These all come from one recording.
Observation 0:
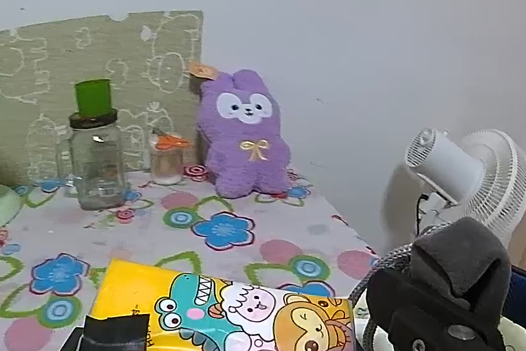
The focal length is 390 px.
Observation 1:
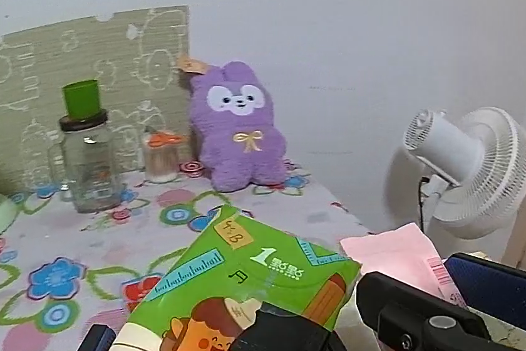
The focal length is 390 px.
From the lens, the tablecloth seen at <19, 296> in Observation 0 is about 0.40 m away.
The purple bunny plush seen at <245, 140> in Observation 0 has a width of 0.13 m.
